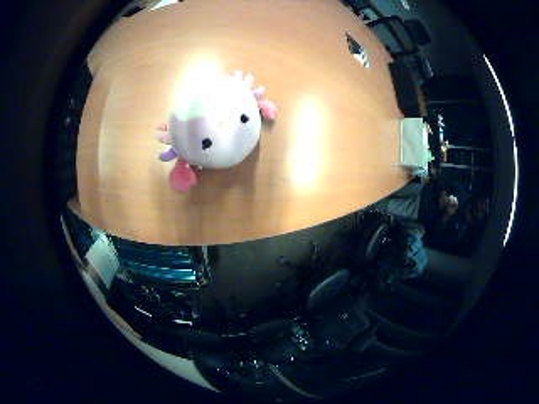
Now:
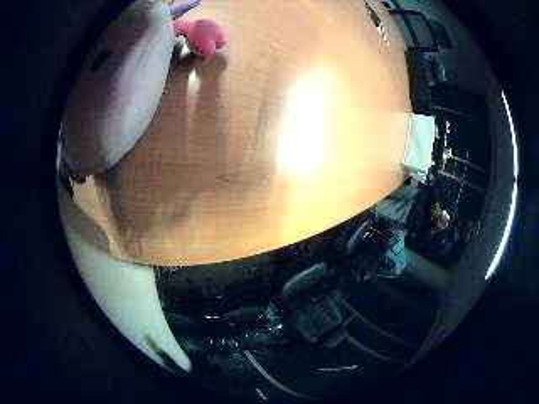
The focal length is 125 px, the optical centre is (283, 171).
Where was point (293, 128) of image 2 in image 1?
[311, 151]
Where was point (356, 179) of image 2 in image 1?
[355, 178]
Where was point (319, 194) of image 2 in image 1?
[330, 188]
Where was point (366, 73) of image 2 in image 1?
[350, 105]
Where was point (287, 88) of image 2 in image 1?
[306, 132]
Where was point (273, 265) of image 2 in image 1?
[298, 278]
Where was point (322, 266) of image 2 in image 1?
[345, 273]
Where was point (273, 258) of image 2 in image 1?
[298, 271]
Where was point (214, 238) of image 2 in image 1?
[274, 215]
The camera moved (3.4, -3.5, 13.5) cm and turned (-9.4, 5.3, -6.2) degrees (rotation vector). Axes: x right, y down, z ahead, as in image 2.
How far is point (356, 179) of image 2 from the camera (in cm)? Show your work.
Match in image 1: (355, 178)
Lens distortion: too large to triangulate
Depth ≈ 26.4 cm
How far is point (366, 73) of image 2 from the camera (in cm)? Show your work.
Match in image 1: (350, 105)
Lens distortion: too large to triangulate
Depth ≈ 18.5 cm
